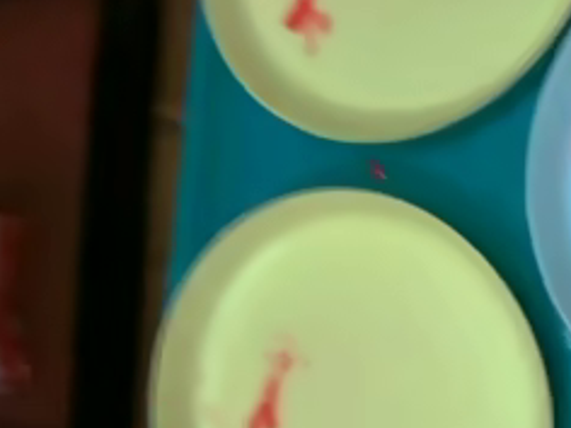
how far point <330, 170> from point <361, 6>
A: 104 mm
B: 72 mm

B

Point <296, 35> or point <39, 334>, which one's closer?
A: point <39, 334>
B: point <296, 35>

B

Is point <361, 6> at less than 400 mm from the camera?
A: Yes
B: No

A

Estimate depth: point <245, 412>.
A: 112 mm
B: 361 mm
C: 201 mm

B

Please report the distance between the lens and point <330, 170>.
A: 197 mm
B: 112 mm
C: 612 mm
D: 347 mm

D

